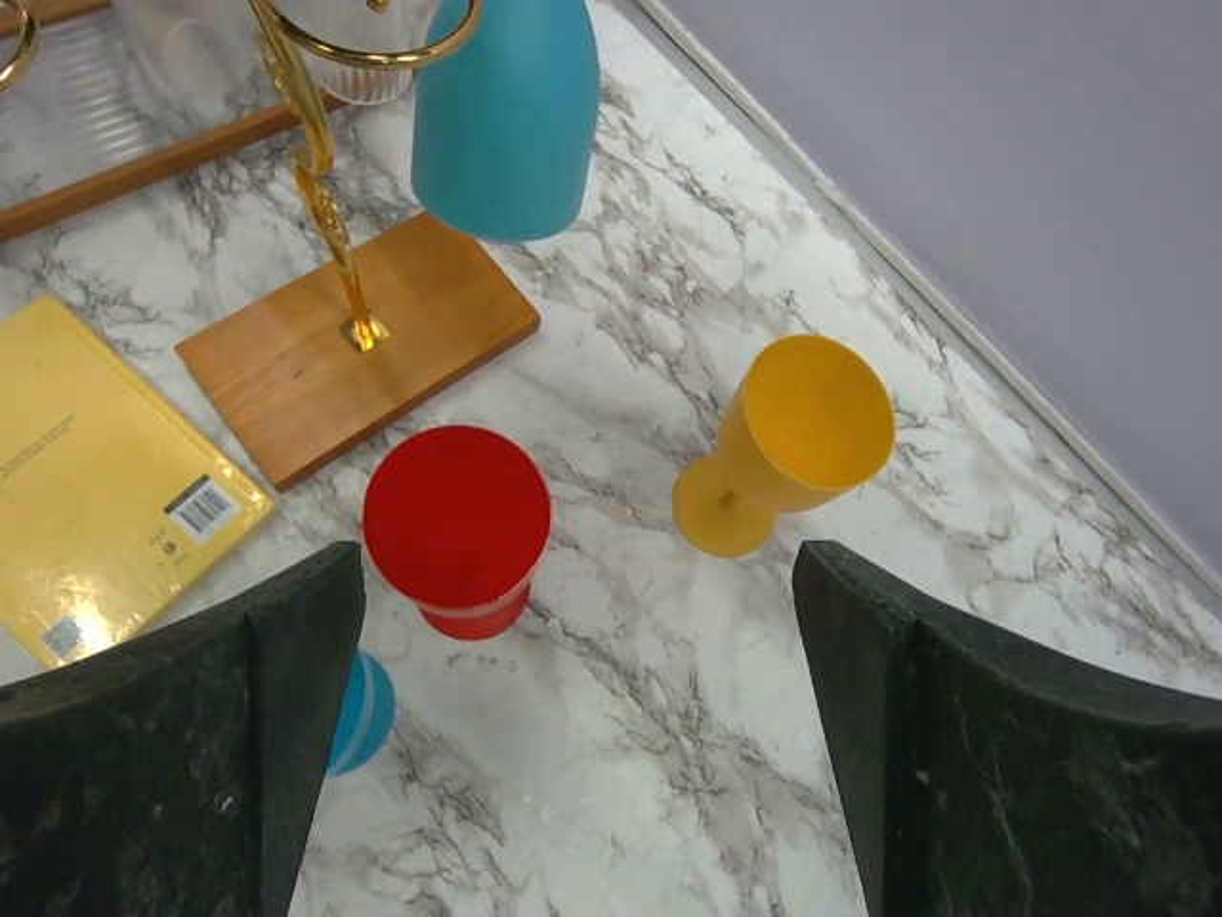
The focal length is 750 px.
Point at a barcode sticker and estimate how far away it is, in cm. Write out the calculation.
Position in the image: (201, 507)
Endpoints: (184, 527), (223, 488)
Size in the image = √((223 - 184)² + (527 - 488)²) = 55 px
True size ≈ 3.2 cm
Distance from the camera = focal length × true size / size in the image = 750 × 3.2 / 55 = 43.6 cm
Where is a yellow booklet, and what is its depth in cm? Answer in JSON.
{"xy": [121, 505], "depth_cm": 45.1}
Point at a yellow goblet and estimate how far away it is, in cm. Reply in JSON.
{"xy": [808, 425], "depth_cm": 42.7}
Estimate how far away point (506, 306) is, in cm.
53.3
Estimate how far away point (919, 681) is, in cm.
9.3
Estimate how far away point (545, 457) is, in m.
0.52
